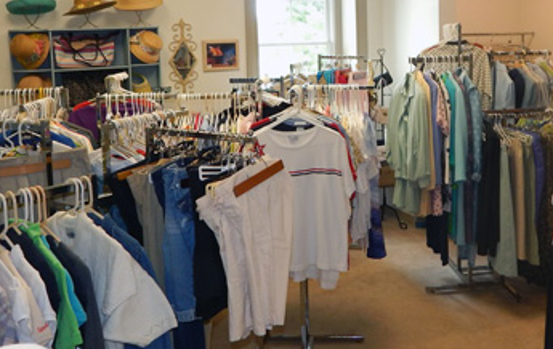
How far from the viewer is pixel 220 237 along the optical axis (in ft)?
7.84

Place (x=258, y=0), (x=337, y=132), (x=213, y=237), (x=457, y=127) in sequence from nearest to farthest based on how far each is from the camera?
(x=213, y=237), (x=337, y=132), (x=457, y=127), (x=258, y=0)

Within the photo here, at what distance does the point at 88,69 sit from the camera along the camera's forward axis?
534 centimetres

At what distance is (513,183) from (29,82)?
342cm

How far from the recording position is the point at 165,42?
5696 mm

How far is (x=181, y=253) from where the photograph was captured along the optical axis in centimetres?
231

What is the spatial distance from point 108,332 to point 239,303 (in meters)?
0.62

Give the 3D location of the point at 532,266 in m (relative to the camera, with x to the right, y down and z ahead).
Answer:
(1.44, 0.52, 3.87)

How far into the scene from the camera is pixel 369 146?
4074 millimetres

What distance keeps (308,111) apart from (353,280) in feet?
5.66

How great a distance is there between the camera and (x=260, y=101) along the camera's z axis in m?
3.91

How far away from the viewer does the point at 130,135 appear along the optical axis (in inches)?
126

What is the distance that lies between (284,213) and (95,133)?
1.91m

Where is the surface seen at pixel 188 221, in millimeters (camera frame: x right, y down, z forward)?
(-285, 154, 2344)

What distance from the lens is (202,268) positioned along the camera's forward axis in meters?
2.37

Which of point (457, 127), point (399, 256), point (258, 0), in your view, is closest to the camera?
point (457, 127)

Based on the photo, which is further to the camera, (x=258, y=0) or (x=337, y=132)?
(x=258, y=0)

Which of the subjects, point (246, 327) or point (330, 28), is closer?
point (246, 327)

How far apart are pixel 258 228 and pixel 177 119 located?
1.05 m

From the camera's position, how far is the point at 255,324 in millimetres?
2572

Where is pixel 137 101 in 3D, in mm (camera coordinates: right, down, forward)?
(-759, -401, 3943)

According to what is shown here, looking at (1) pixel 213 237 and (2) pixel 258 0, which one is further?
(2) pixel 258 0

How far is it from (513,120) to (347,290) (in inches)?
60.2
